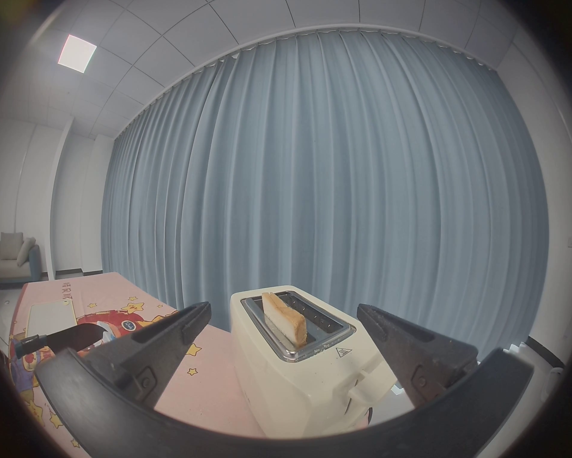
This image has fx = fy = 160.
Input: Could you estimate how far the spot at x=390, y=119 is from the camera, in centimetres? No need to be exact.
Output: Its depth is about 65cm.
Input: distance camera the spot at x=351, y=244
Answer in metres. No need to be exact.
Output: Looks like 0.74m.
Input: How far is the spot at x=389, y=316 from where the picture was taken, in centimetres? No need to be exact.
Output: Estimated at 7cm.
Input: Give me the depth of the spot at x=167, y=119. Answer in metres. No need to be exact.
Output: Its depth is about 1.24m.
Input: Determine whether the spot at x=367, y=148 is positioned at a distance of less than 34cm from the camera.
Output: No
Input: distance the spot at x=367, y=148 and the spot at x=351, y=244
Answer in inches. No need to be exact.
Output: Approximately 20in.
